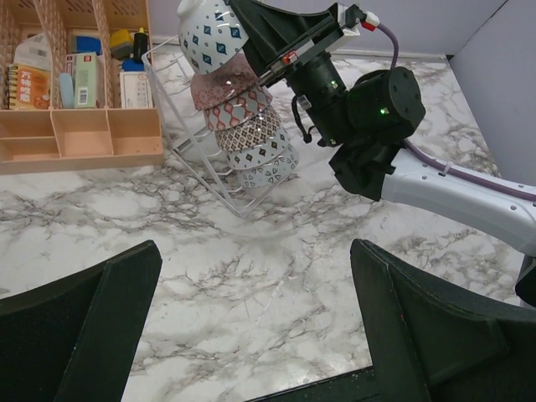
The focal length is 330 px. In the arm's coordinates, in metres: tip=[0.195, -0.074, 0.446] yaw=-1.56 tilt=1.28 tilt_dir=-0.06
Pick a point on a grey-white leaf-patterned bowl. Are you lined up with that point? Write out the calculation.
Grey-white leaf-patterned bowl: at (272, 172)
Where the gripper would land if lowered straight down: (202, 316)
Offset right in the picture ≈ 0.087 m
Offset up in the picture ≈ 0.212 m
Picture right, in the arm's axes = (cos(yaw), sin(yaw)) = (cos(-1.56), sin(-1.56)) = (0.011, -1.000)
Picture up, in the arm's axes = (-sin(yaw), cos(yaw)) = (1.000, 0.011)
Move = offset right · picture right + offset up · picture up = 0.087 · (0.011, -1.000) + 0.212 · (1.000, 0.011) = (0.213, -0.085) m
Goal = tip + move = (0.195, -0.074) + (0.213, -0.085) = (0.408, -0.159) m
Distance to move = √(0.213² + (-0.085)²) = 0.229 m
Lined up (within 0.02 m)? 0.229 ≥ 0.02, so no
